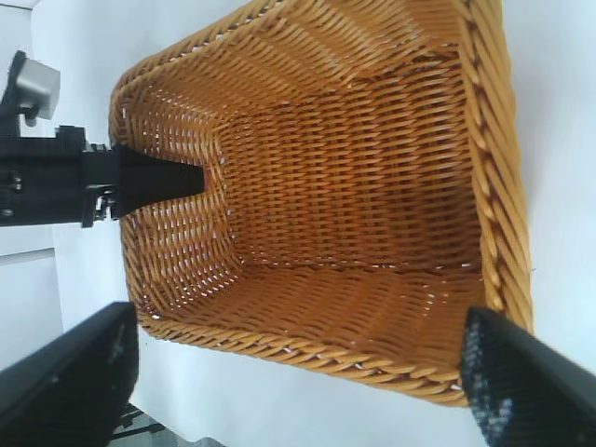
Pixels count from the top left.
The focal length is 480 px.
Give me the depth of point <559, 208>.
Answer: Somewhere near 23.2 cm.
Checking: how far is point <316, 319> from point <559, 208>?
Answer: My estimate is 13.3 cm.
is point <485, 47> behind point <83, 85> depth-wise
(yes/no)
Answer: No
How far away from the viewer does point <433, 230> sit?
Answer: Maybe 27.1 cm.
